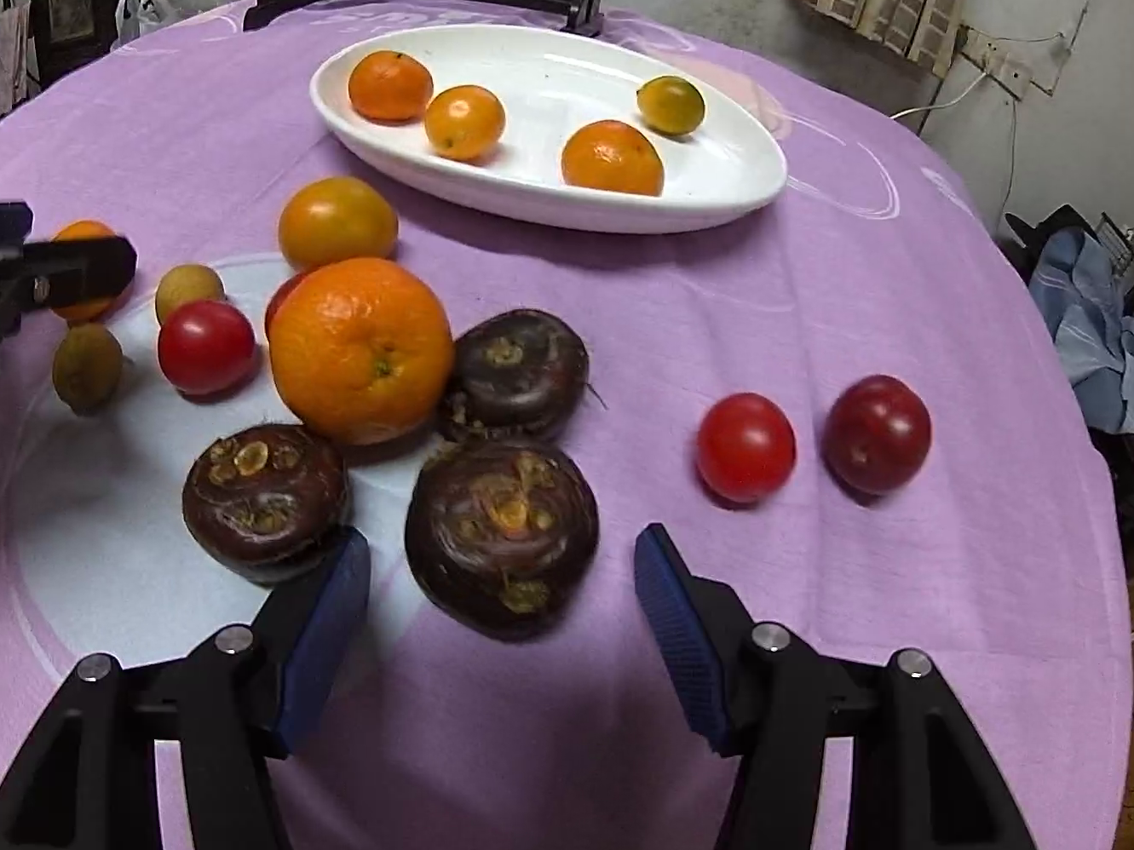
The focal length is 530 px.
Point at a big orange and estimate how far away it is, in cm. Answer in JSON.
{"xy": [363, 351], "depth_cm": 11.1}
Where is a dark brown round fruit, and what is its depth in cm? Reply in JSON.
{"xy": [500, 536], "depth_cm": 10.5}
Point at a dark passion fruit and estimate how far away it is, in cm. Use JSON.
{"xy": [519, 378], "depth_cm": 13.1}
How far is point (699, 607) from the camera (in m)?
0.086
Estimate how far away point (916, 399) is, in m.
0.132
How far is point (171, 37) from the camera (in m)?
0.358
